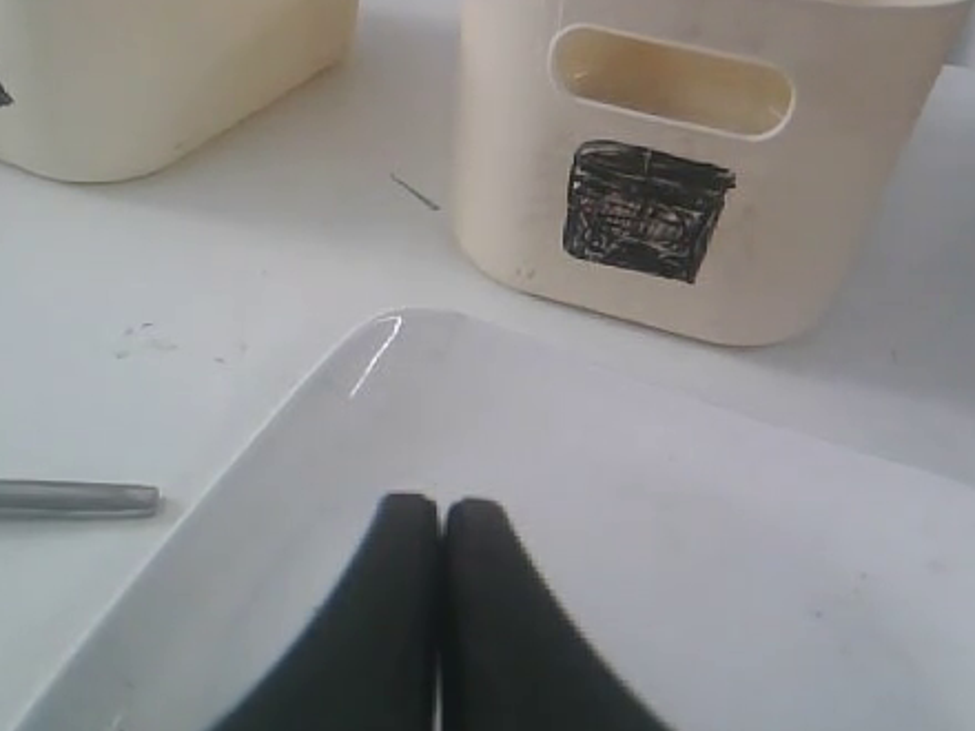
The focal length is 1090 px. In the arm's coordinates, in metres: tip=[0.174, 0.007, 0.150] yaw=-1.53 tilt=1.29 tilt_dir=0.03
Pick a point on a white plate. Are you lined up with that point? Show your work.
White plate: at (869, 639)
Spot straight below the gripper: below the picture
Gap right in the picture ≈ 0.136 m
Gap up in the picture ≈ 0.115 m
Picture right, in the arm's axes = (cos(yaw), sin(yaw)) = (cos(-1.53), sin(-1.53)) = (0.041, -0.999)
Picture up, in the arm's axes = (-sin(yaw), cos(yaw)) = (0.999, 0.041)
Move = gap right · picture right + gap up · picture up = 0.136 · (0.041, -0.999) + 0.115 · (0.999, 0.041) = (0.120, -0.131) m
Target = tip + move = (0.174, 0.007) + (0.120, -0.131) = (0.294, -0.124) m
Length of the move = √(0.120² + (-0.131)²) = 0.178 m
Lined up (within 0.02 m)? 0.178 ≥ 0.02, so no
